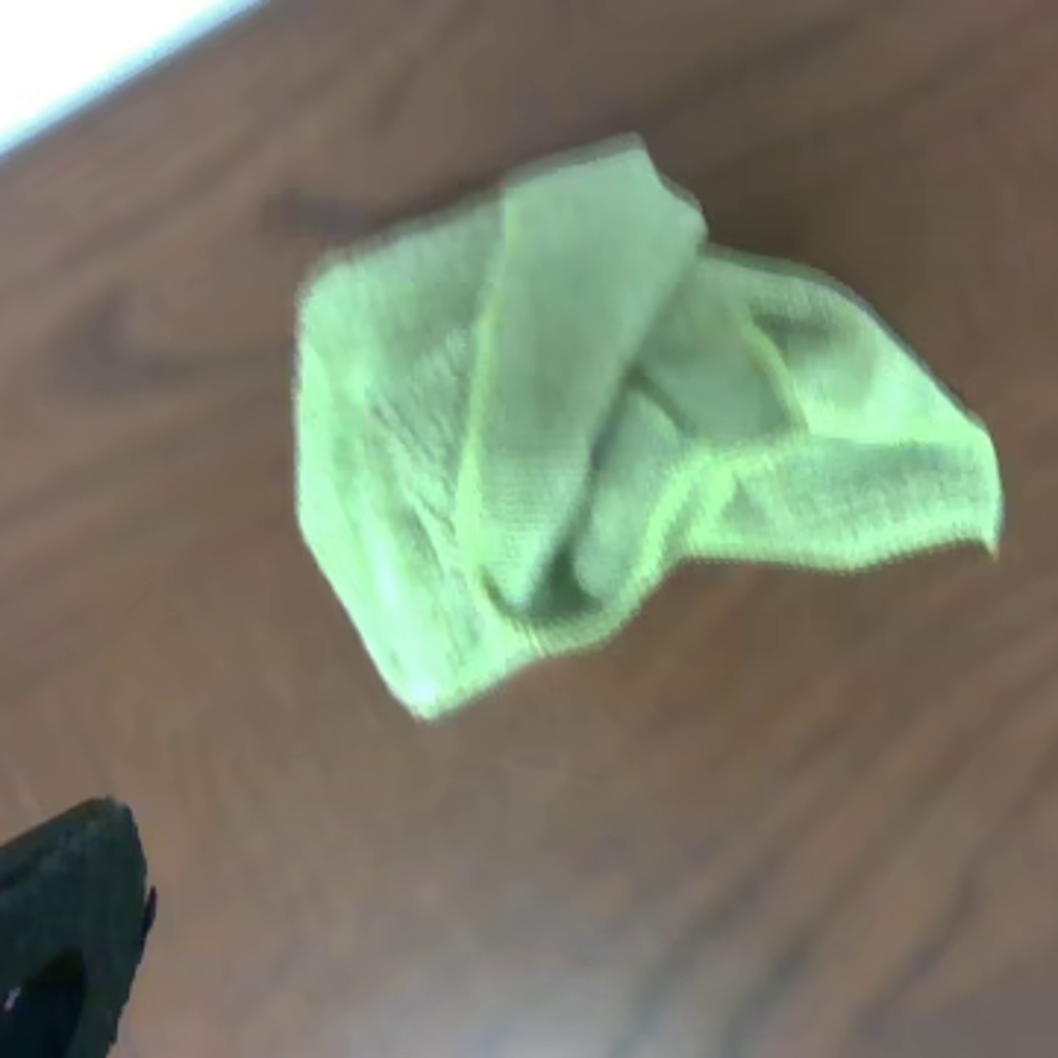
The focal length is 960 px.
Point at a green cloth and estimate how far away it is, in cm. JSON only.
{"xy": [609, 401], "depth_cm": 20.2}
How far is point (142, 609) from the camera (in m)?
0.277
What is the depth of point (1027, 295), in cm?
26.0
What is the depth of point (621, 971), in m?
0.246
